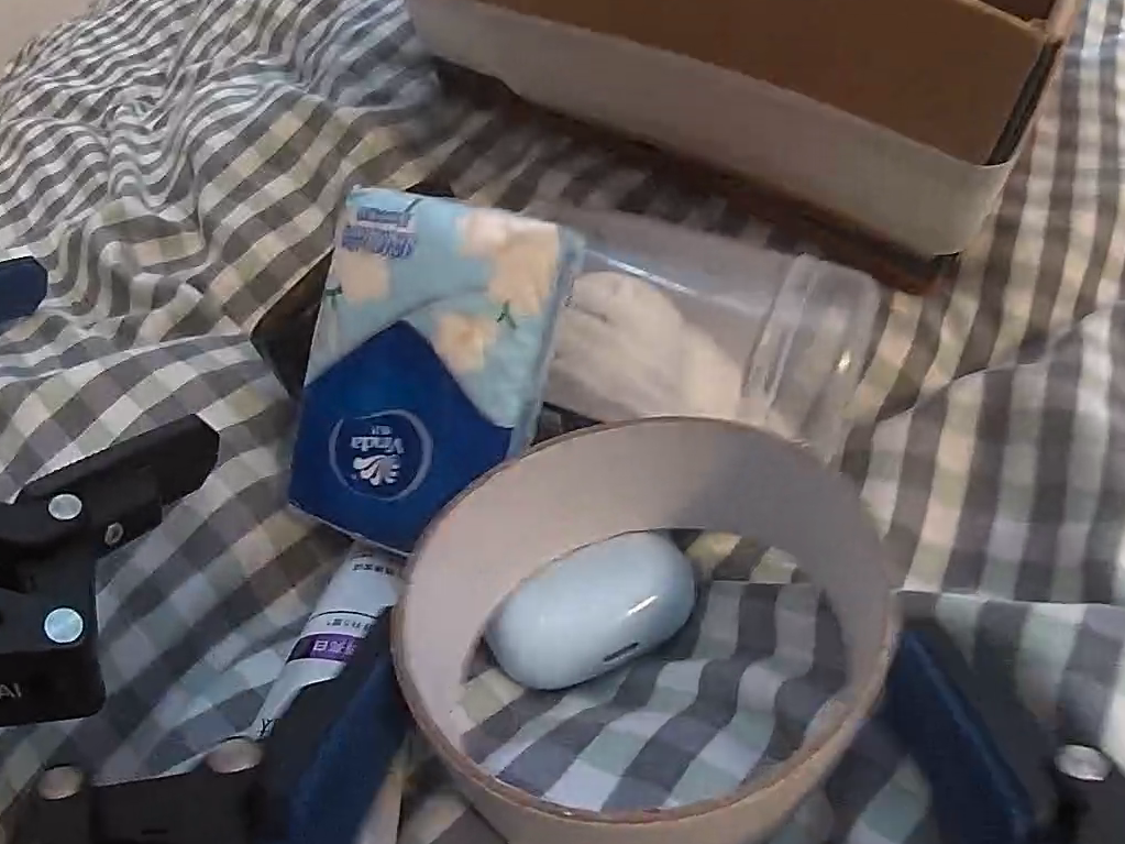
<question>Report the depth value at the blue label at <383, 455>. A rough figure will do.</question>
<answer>13 cm</answer>
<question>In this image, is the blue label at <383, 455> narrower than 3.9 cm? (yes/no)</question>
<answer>yes</answer>
